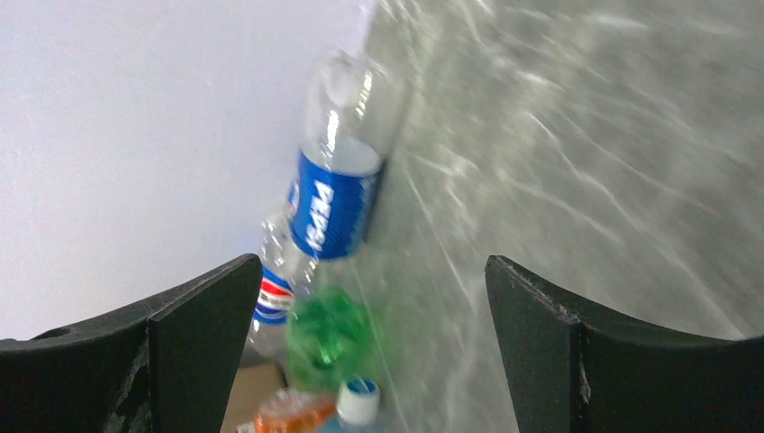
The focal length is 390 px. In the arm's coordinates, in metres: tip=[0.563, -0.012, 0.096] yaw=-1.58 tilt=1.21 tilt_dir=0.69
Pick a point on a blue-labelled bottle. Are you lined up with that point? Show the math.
Blue-labelled bottle: pixel (338, 194)
Going straight down, the gripper lands at: (521, 247)
Offset right in the picture ~ -0.113 m
Offset up in the picture ~ 0.024 m
Picture right, in the arm's axes = (cos(yaw), sin(yaw)) = (cos(-1.58), sin(-1.58)) = (-0.009, -1.000)
Picture up, in the arm's axes = (-sin(yaw), cos(yaw)) = (1.000, -0.009)
Move = offset right * picture right + offset up * picture up = -0.113 * (-0.009, -1.000) + 0.024 * (1.000, -0.009) = (0.025, 0.113) m
Target = tip + move = (0.563, -0.012) + (0.025, 0.113) = (0.588, 0.101) m
Length of the move = sqrt(0.025**2 + 0.113**2) = 0.116 m
Lined up (within 0.02 m)? 0.116 >= 0.02, so no
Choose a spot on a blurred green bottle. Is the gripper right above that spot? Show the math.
Blurred green bottle: pixel (329, 334)
Going straight down, the gripper lands at: (521, 247)
Offset right in the picture ~ -0.124 m
Offset up in the picture ~ -0.075 m
Picture right, in the arm's axes = (cos(yaw), sin(yaw)) = (cos(-1.58), sin(-1.58)) = (-0.009, -1.000)
Picture up, in the arm's axes = (-sin(yaw), cos(yaw)) = (1.000, -0.009)
Move = offset right * picture right + offset up * picture up = -0.124 * (-0.009, -1.000) + (-0.075) * (1.000, -0.009) = (-0.074, 0.125) m
Target = tip + move = (0.563, -0.012) + (-0.074, 0.125) = (0.489, 0.113) m
Length of the move = sqrt((-0.074)**2 + 0.125**2) = 0.145 m
Lined up (within 0.02 m)? 0.145 >= 0.02, so no
